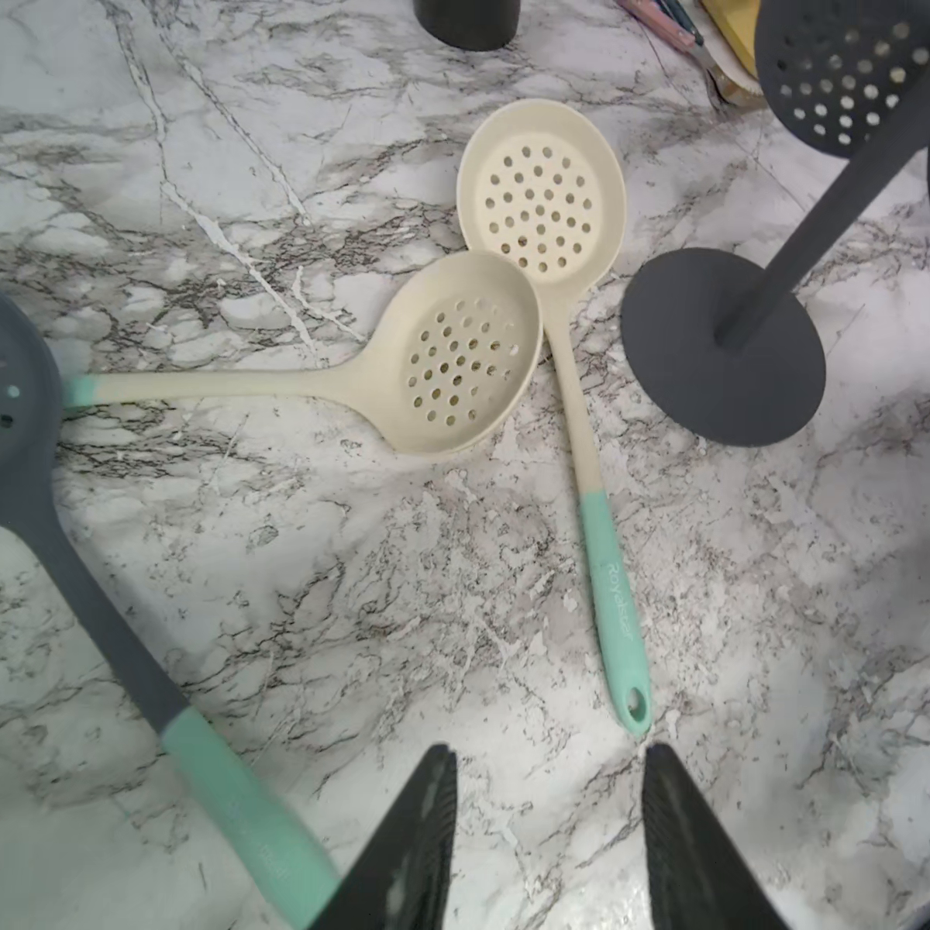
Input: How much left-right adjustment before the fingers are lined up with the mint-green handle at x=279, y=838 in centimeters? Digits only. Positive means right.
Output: -9.6
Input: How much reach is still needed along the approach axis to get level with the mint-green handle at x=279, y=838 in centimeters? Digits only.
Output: 5.1
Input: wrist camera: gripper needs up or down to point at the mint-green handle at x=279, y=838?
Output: down
